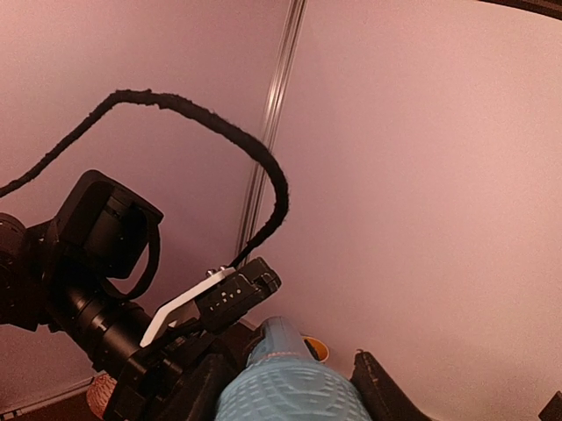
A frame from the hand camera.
**distance camera pixel (357, 88)**
0.616 m

**Is it the case that pixel (345, 179) lies farther from the camera than pixel (371, 387)?**
Yes

**Work out how far pixel (527, 196) is from the camera's viewpoint.**
0.438 m

**Is distance camera to pixel (290, 246) smaller than 0.4 m?**
No

